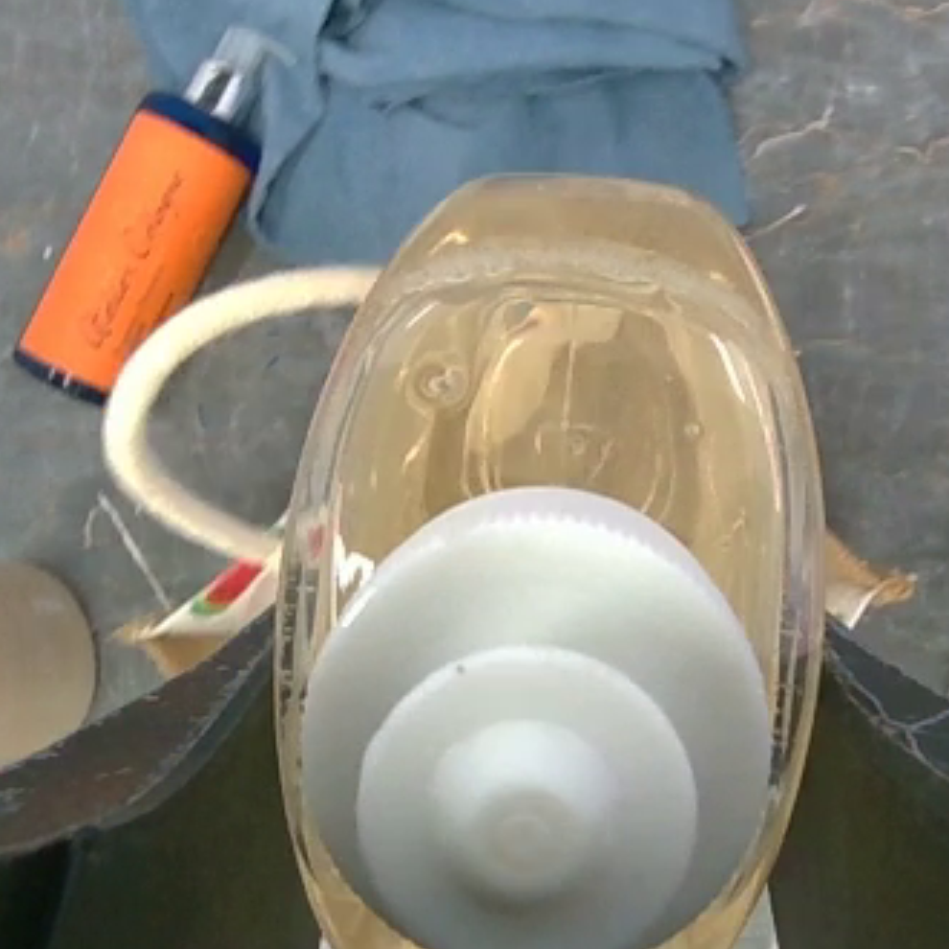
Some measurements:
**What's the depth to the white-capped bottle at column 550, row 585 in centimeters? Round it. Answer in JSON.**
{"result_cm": 9}

